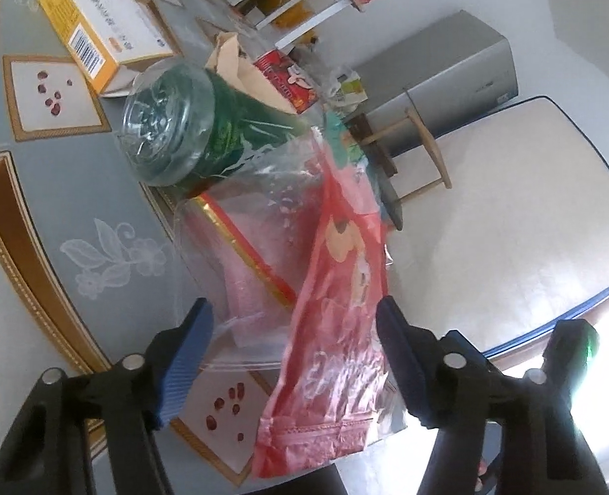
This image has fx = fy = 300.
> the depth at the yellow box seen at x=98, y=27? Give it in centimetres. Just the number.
11.5
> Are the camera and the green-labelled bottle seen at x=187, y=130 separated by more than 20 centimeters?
no
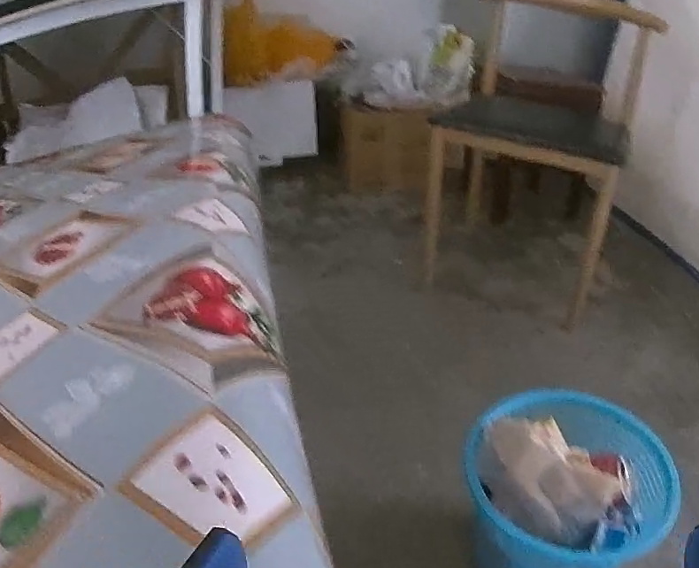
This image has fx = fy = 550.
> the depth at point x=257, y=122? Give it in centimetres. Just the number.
186.2
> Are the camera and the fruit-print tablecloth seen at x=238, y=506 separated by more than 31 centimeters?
no
